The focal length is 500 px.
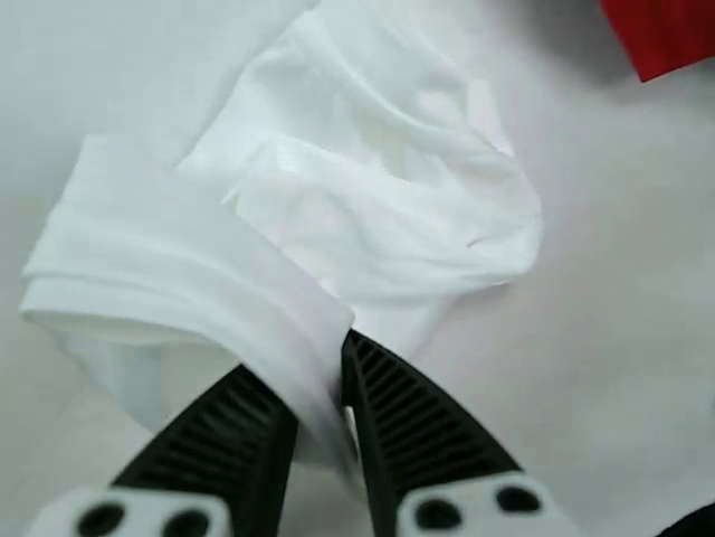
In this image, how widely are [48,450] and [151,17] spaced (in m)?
0.20

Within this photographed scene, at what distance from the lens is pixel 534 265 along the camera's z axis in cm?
20.5

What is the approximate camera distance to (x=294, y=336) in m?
0.12

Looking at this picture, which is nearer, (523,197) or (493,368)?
(523,197)

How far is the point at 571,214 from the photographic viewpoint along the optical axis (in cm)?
19.7

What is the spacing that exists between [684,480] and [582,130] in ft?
0.57

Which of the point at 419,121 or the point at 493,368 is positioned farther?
the point at 493,368

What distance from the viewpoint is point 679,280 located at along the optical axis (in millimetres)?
205

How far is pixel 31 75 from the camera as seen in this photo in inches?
7.31

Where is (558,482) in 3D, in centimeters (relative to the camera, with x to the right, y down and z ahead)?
(9.5, 10.1, 24.1)

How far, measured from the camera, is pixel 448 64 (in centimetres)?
17.8

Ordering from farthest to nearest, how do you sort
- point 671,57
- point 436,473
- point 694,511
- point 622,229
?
point 694,511
point 622,229
point 671,57
point 436,473

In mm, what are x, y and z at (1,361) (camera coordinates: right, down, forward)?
(-160, 42, 227)

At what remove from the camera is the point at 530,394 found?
8.86 inches

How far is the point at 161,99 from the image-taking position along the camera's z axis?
0.614 ft

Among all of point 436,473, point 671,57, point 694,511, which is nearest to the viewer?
point 436,473

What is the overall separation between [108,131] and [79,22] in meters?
0.04

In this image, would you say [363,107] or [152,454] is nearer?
[152,454]

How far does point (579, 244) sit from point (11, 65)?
0.23 m

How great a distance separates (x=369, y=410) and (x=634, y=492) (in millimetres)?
206

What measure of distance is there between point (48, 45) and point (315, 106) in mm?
98

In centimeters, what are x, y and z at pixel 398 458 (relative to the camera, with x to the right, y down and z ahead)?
(0.7, 3.3, 8.8)

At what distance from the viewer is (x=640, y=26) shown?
158 millimetres
